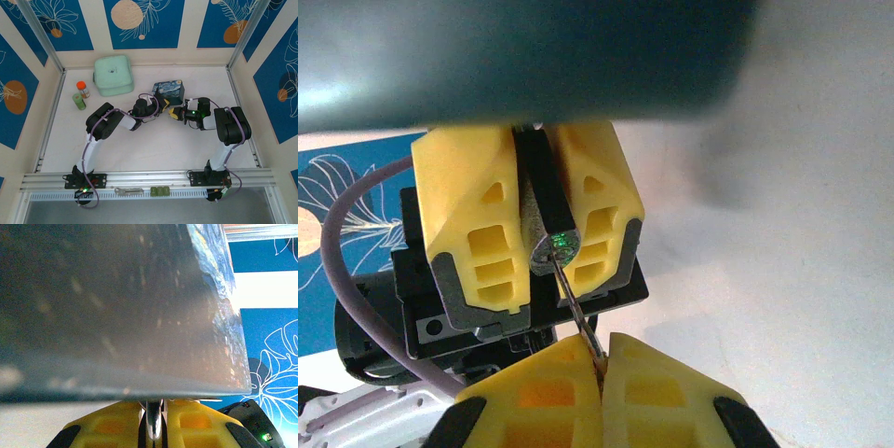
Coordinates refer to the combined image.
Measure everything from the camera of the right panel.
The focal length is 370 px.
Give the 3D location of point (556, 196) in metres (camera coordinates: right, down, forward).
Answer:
(-0.009, -0.006, 0.086)

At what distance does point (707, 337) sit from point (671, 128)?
0.118 m

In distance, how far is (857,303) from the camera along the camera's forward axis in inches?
3.93

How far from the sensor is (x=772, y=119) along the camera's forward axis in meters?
0.119

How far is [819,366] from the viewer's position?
0.120 meters

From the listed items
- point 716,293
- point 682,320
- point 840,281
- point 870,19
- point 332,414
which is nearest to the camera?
point 870,19

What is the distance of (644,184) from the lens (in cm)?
26.7

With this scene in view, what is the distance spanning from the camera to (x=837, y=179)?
99 mm

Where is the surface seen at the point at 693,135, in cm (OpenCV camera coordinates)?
(4.8, -4.2, 17.6)

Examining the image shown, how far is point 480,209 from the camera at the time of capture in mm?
83

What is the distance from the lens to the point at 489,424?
0.056 metres

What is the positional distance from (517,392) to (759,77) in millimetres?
118

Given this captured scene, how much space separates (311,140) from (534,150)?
847 millimetres

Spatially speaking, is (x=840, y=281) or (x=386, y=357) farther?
(x=386, y=357)

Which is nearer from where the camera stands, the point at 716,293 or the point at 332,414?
the point at 716,293

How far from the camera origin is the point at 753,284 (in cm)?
15.0

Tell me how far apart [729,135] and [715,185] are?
0.085 ft
